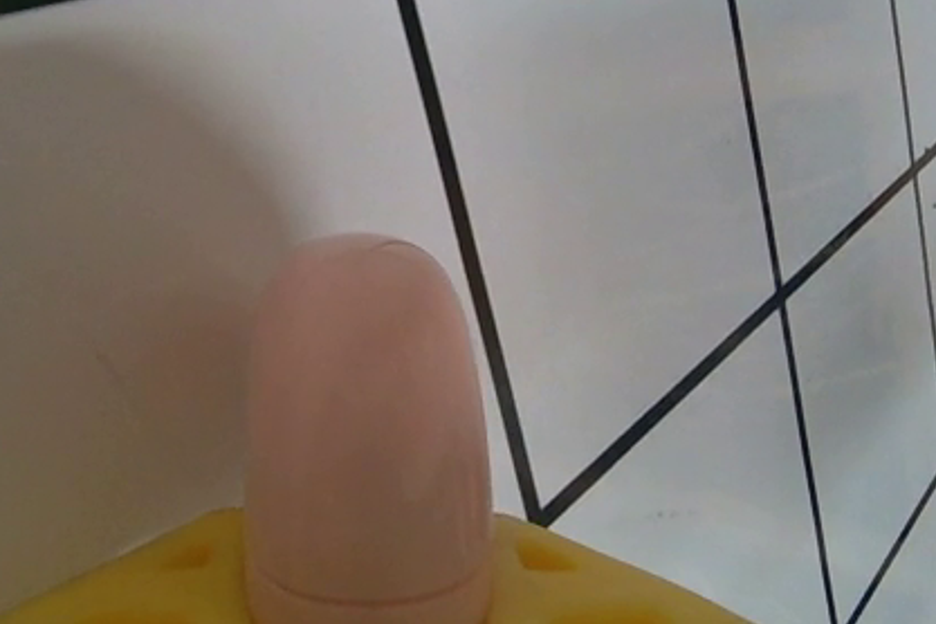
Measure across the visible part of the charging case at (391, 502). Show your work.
Real span ≈ 2.0 cm
Opposite edges: (245, 502), (490, 502)
Span in pixels = 490 - 245 = 245 px
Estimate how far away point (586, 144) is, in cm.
15.9
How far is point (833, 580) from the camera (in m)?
0.231
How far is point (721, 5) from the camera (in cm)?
19.1
